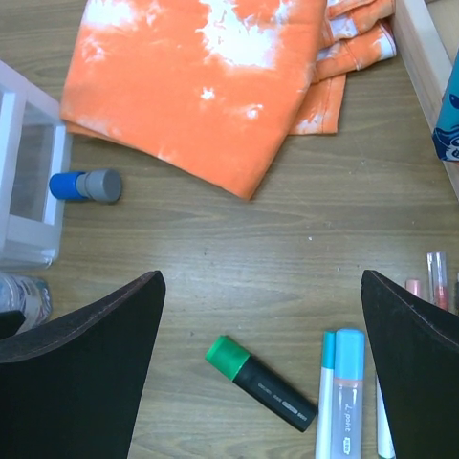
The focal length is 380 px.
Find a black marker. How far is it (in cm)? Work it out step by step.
Location: (228, 356)
Edges: (213, 345), (310, 422)
Size in the image = sqrt((310 - 213)^2 + (422 - 345)^2) = 124 px
Actual size: about 10.3 cm
Distance = focal length * actual size / size in the image = 380 * 10.3 / 124 = 31.6 cm
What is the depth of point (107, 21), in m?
0.385
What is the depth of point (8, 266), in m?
0.354
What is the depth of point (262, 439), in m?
0.323
